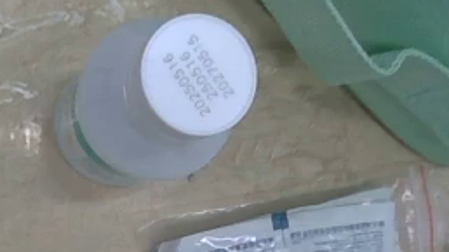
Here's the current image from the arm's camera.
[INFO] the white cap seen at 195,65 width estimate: 2.7 cm
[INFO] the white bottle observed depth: 15.4 cm
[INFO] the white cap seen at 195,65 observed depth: 15.6 cm
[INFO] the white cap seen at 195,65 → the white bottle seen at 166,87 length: 0.9 cm
